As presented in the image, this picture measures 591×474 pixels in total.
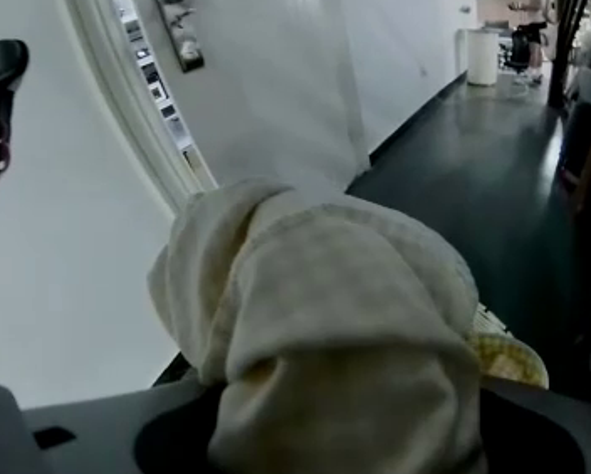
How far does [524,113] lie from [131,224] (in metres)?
2.931

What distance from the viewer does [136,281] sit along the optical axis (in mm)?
768

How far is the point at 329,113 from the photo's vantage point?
45.17 inches

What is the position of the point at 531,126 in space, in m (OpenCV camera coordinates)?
(1.866, -0.954, 1.411)

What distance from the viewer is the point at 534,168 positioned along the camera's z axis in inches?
41.26

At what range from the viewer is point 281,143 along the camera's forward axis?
941 mm

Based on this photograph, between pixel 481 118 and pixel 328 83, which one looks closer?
pixel 328 83

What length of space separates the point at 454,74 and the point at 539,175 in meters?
2.556

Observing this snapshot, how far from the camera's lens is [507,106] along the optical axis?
5.909 feet

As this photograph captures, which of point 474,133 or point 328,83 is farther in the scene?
point 474,133

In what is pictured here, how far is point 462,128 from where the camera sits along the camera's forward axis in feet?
5.452

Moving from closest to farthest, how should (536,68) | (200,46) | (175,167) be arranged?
(200,46), (175,167), (536,68)

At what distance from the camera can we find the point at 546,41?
1.276 meters

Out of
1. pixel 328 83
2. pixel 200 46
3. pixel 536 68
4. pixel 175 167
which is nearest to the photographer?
pixel 200 46

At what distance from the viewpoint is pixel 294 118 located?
3.179 ft

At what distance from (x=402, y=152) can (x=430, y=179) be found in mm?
428

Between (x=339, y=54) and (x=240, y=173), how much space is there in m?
0.821

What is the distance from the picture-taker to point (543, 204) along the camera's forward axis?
2.806 ft

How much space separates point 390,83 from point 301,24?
927 mm

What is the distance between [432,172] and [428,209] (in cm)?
36.9

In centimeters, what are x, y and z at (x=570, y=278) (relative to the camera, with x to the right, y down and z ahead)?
(98.2, 14.7, 57.4)

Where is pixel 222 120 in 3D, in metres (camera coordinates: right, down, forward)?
(-0.221, -0.337, 0.716)
